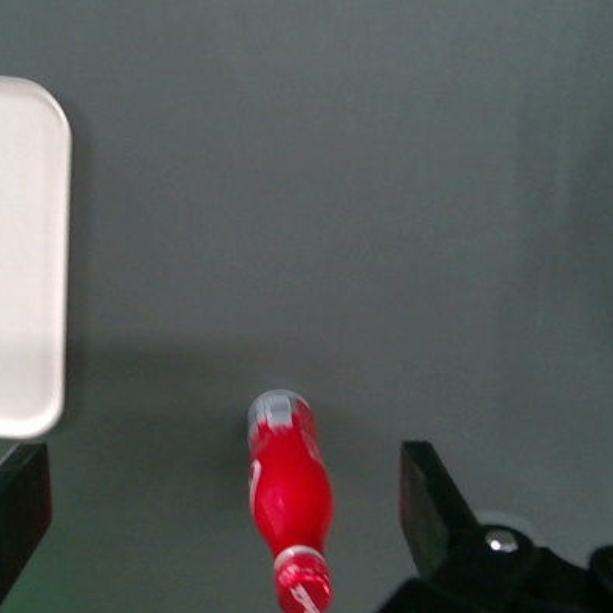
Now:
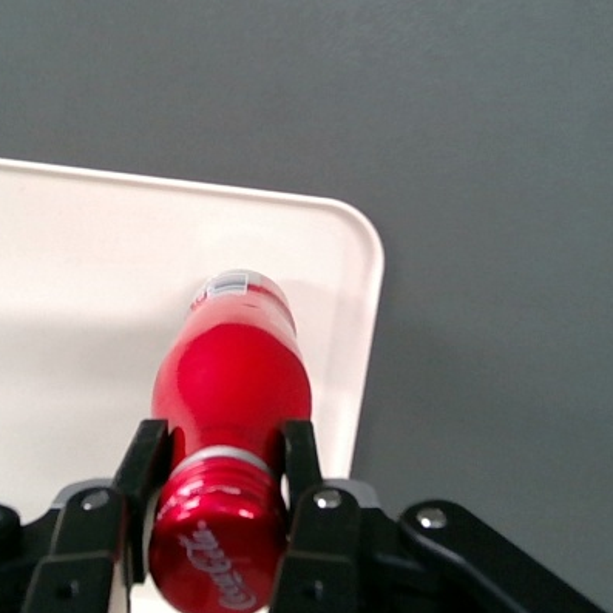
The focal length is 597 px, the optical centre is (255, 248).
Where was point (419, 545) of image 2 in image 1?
on the gripper
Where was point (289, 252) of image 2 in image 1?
[3, 135]
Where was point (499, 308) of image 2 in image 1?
[175, 176]
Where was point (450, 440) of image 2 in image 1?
[150, 284]
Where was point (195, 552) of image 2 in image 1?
moved
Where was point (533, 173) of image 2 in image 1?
[188, 67]
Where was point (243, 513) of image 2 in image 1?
moved
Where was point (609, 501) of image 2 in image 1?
[285, 331]
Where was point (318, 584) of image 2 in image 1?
on the gripper
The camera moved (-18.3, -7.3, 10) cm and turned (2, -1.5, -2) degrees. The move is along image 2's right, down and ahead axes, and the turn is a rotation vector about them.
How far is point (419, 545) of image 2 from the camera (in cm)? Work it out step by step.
Match in image 1: it moves with the camera, so can't triangulate
Depth by eye ≈ 9.7 cm
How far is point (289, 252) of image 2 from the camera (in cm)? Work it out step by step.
Match in image 1: (3, 135)
Lens distortion: small
Without the rotation = (3, 135) rotated by (-2, 1.5, 2) degrees = (26, 149)
Disparity in x = 26 - 289 = -263 px
Pixels from centre = 26 - 255 = -229 px
Depth = (focal length * move right - pixels from centre * move ahead) / disparity = (597 * (-18.3) - (-229) * 10) / (-263) = (-10925.1 - (-2290)) / (-263) = -8635.1 / (-263) = 32.8 cm
